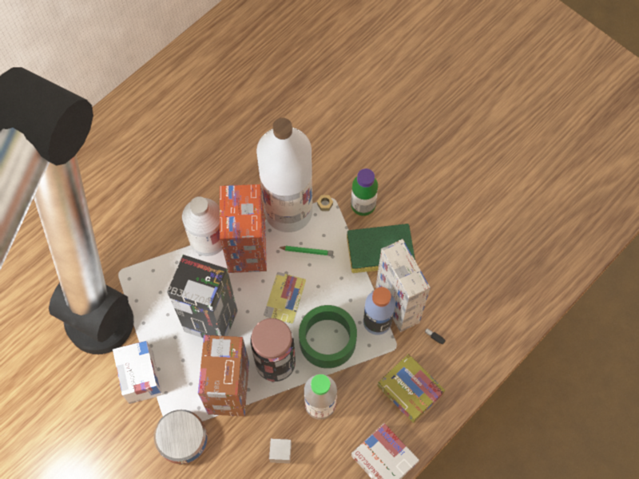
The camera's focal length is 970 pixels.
The can located at 180,437 lies at a distance from the box located at 203,298 of about 0.25 meters.
In this image, the depth of the surface at 153,367 is roughly 1.61 meters.
Between the surface at 216,198 and the surface at 216,317, the one closer to the camera is the surface at 216,317.
